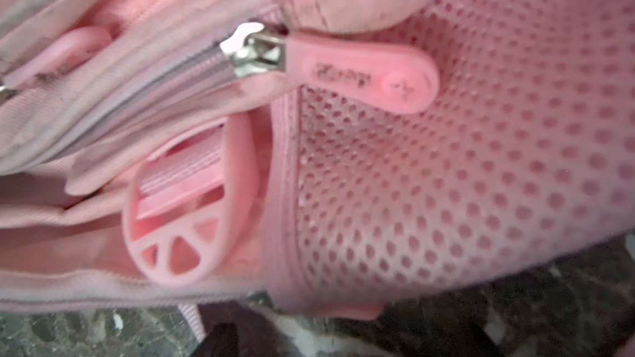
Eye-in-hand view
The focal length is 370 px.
Direction to move the gripper sideways, away from the bag near 226,42: right.
direction to move the zip slider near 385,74 to reach the bag near 226,42, left or right: left
best vertical move in the frame to get away from the zip slider: down
